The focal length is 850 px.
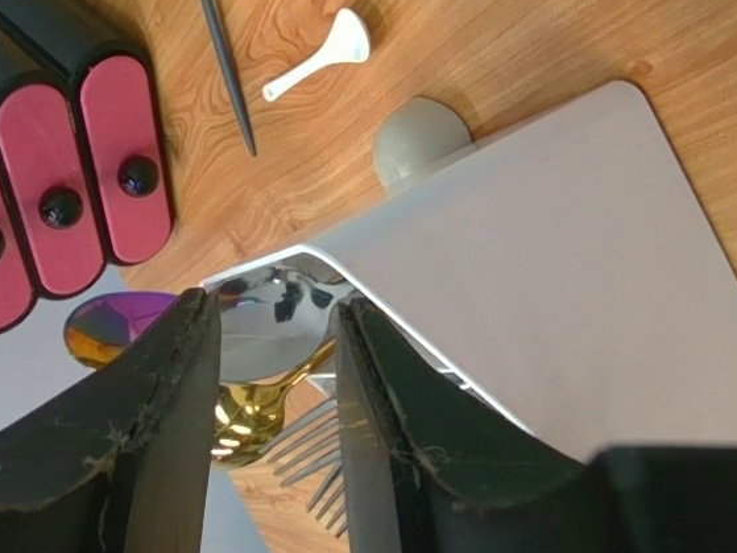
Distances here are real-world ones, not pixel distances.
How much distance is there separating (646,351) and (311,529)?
552mm

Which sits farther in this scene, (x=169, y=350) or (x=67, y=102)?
(x=67, y=102)

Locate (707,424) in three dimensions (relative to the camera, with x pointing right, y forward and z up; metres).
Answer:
(0.102, 0.276, -0.044)

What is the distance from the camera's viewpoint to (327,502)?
0.697 m

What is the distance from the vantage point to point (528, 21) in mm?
306

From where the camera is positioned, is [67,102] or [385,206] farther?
[67,102]

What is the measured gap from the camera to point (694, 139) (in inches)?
11.02

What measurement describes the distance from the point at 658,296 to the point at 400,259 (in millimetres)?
94

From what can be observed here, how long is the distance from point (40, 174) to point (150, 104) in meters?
0.091

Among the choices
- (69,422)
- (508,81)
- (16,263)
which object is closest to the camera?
(69,422)

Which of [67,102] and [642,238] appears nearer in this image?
[642,238]

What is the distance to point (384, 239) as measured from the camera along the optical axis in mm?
224

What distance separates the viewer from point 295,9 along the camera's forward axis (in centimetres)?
41.2

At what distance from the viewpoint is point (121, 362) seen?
104 millimetres

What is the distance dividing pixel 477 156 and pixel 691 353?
0.301ft

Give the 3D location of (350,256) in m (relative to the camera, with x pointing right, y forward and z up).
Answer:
(-0.005, 0.219, 0.005)

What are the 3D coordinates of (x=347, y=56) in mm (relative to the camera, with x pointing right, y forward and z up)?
(-10, 383, 101)

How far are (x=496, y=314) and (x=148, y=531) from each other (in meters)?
0.171

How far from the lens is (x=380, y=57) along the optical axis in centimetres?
37.9

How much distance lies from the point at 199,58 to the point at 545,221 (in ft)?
1.071

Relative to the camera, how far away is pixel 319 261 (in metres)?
0.224

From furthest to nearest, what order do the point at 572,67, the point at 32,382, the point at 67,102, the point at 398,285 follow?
the point at 32,382
the point at 67,102
the point at 572,67
the point at 398,285

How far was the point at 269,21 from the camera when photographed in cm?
43.3
